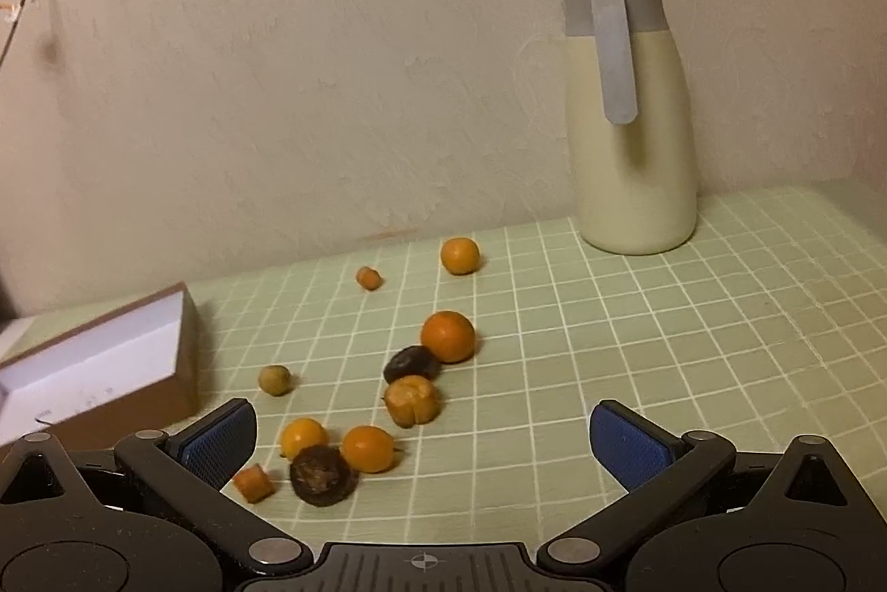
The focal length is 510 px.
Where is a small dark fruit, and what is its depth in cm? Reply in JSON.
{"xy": [415, 359], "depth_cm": 37.3}
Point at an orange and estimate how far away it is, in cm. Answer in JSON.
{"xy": [449, 337], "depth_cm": 38.5}
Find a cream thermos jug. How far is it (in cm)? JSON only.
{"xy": [627, 100], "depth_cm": 36.1}
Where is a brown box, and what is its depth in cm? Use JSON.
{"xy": [120, 374], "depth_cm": 48.6}
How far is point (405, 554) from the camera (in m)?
0.058
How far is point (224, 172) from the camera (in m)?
0.608
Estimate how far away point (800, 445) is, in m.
0.074
